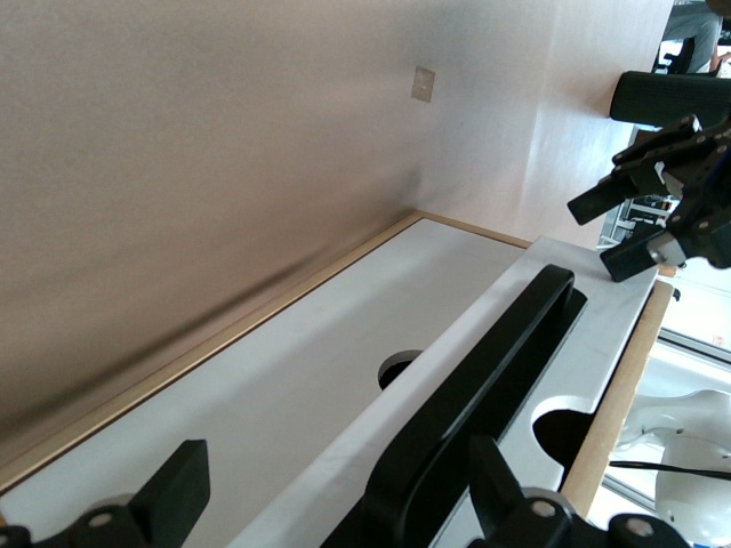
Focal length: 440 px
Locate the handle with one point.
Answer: (480,378)
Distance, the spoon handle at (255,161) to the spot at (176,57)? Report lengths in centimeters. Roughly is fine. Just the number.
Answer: No spoon handle visible.
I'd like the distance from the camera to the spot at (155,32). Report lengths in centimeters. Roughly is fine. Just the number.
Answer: 18
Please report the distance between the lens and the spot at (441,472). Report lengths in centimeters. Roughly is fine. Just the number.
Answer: 18
